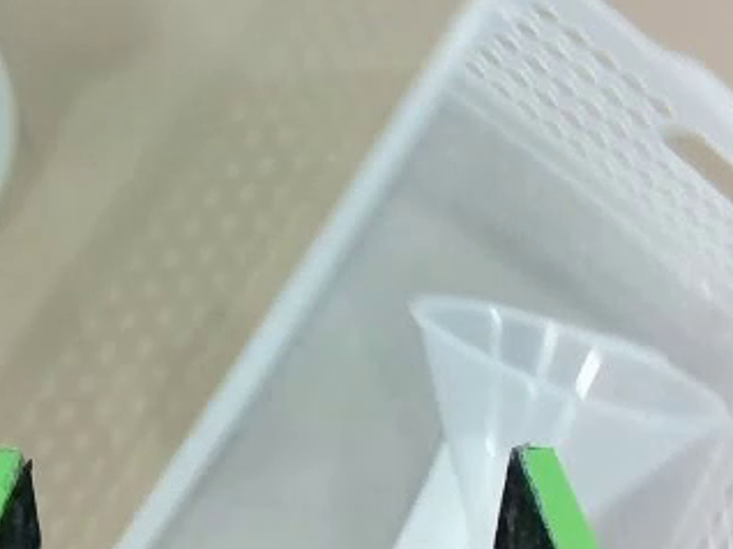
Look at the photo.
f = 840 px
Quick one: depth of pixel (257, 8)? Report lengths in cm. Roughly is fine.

28 centimetres

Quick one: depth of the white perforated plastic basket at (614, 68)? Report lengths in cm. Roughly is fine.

25 centimetres

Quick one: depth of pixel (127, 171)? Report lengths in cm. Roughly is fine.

26 centimetres

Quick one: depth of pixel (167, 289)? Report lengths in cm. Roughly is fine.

26 centimetres

